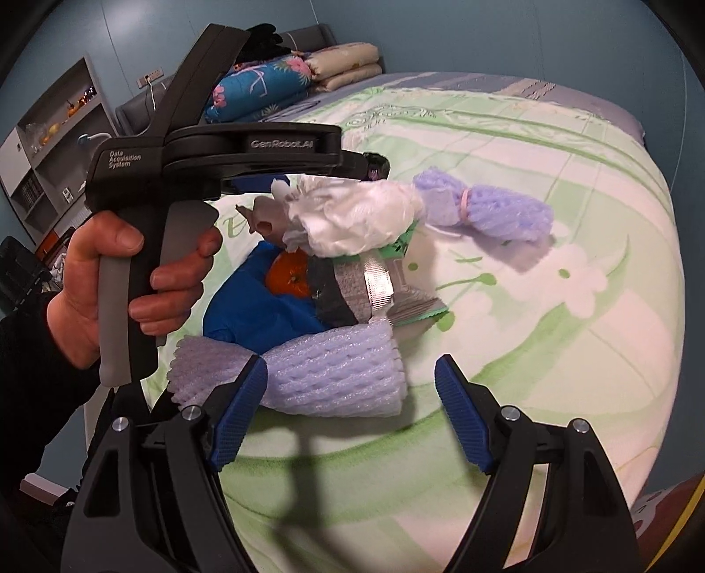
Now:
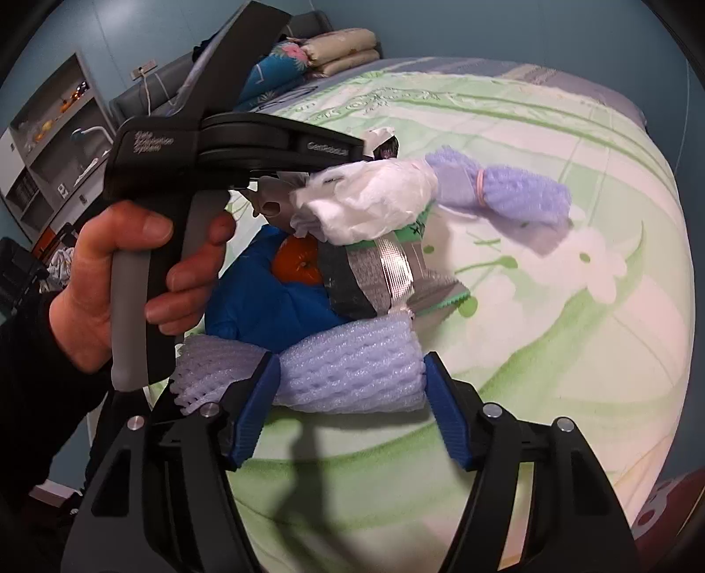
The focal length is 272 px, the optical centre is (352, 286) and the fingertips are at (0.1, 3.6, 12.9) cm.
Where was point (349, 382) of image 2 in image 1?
[331, 391]
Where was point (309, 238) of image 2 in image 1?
[299, 253]
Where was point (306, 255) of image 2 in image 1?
[296, 270]
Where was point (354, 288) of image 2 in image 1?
[339, 298]
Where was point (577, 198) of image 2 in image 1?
[561, 215]
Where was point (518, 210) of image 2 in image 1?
[499, 229]
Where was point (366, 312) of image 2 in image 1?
[348, 321]
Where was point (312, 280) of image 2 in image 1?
[301, 293]
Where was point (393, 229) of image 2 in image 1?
[374, 247]
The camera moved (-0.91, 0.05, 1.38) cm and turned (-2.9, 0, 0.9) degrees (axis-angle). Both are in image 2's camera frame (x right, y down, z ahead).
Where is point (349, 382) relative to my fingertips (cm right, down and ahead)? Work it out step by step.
Same point in image 1: (331, 391)
Lens distortion: too large to triangulate
Depth by eye ≈ 10.5 cm
Right of the camera ≈ -0.1 cm
Down from the camera ≈ 3.9 cm
Offset = (right, down, depth) - fingertips = (-0.1, 3.9, 10.5) - (0.1, 3.6, 12.9) = (-0.2, 0.3, -2.4) cm
Between the fingers? yes
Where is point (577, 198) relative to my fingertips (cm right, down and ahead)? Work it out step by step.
Same point in image 1: (561, 215)
Lens distortion: too large to triangulate
Depth by eye ≈ 16.5 cm
Right of the camera ≈ 19.6 cm
Down from the camera ≈ -7.6 cm
Offset = (right, down, depth) - fingertips = (19.6, -7.6, 16.5) - (0.1, 3.6, 12.9) = (19.5, -11.2, 3.6) cm
Between the fingers? no
